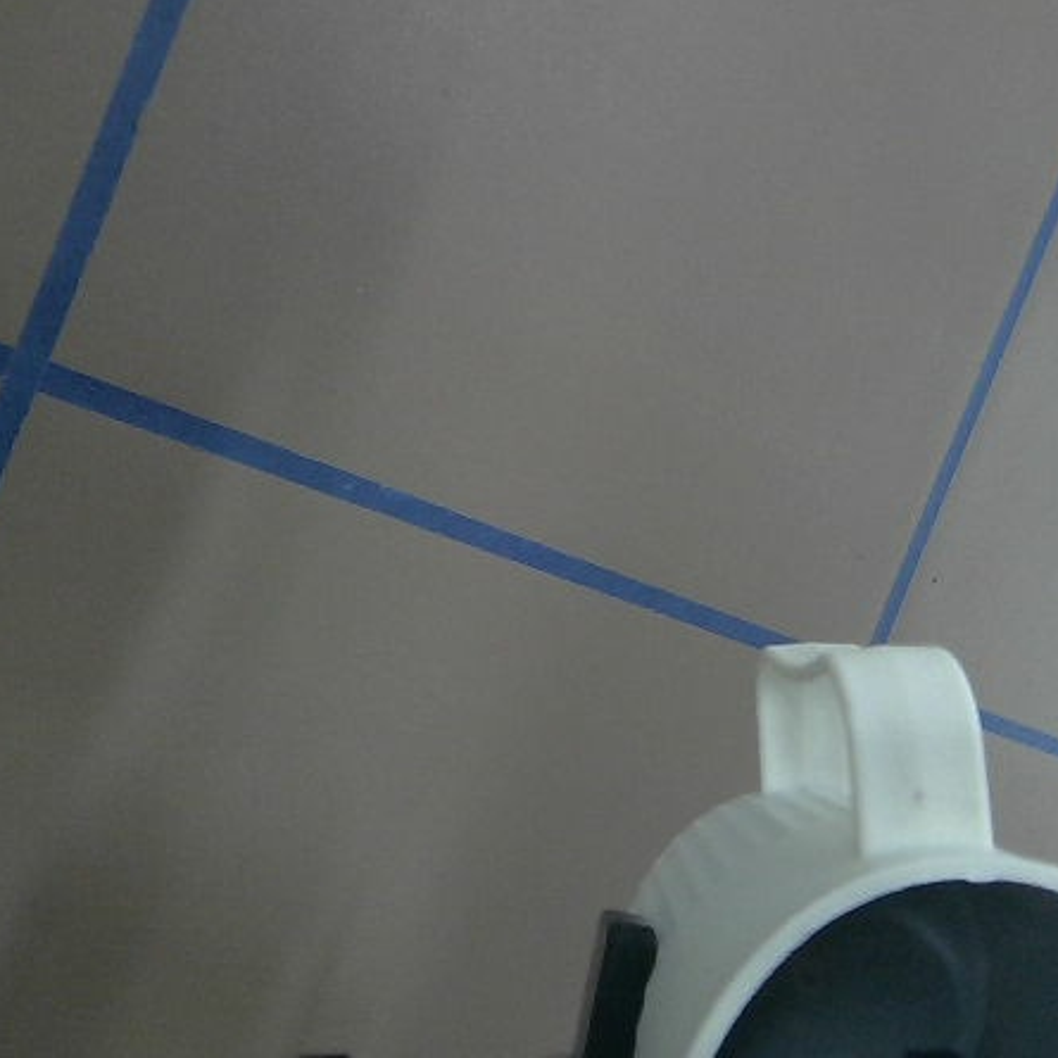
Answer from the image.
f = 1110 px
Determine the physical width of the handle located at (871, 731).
3.0 cm, roughly.

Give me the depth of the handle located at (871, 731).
About 16.1 cm.

